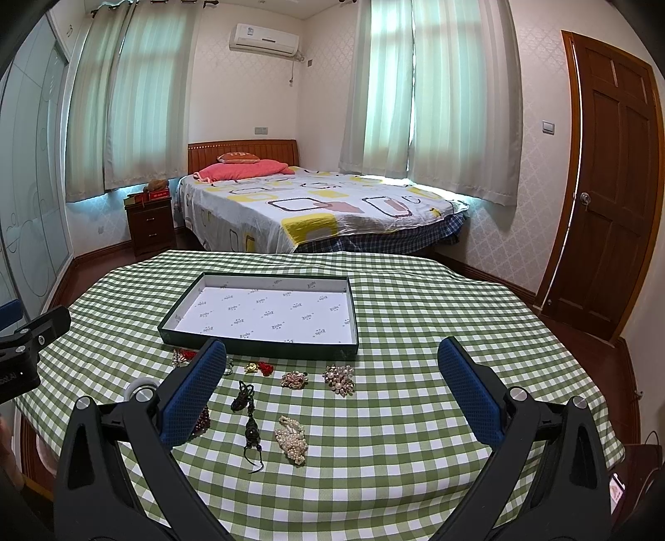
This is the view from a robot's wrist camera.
[request] How much deeper does the bed @ (315, 212) sit in the image than the pink brooch @ (294, 379)?
[A] 0.91 metres [B] 0.61 metres [C] 0.42 metres
[reply] B
[request] Can you estimate how far the bed @ (315, 212) is from the pearl cluster brooch @ (340, 378)?
[A] 0.20 metres [B] 0.30 metres [C] 0.46 metres [D] 0.71 metres
[reply] D
[request] How far is the surface at (467, 140) to the surface at (456, 208)?
[A] 0.31 metres [B] 0.49 metres
[reply] B
